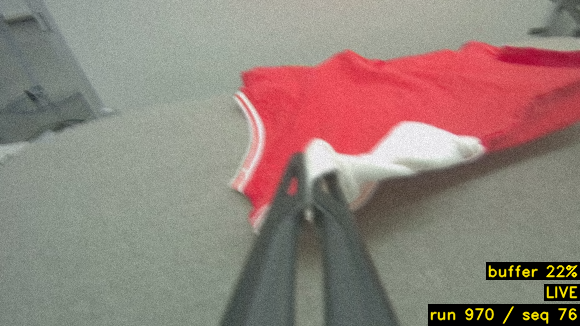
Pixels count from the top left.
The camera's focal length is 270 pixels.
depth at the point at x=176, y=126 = 33.7 centimeters
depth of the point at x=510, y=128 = 24.2 centimeters
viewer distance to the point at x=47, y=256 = 22.3 centimeters
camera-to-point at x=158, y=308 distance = 18.9 centimeters
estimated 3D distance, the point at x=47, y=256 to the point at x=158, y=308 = 11.8 centimeters
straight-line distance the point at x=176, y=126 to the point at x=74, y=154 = 12.3 centimeters
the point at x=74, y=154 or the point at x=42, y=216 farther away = The point at x=74, y=154
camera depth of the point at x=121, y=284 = 20.1 centimeters
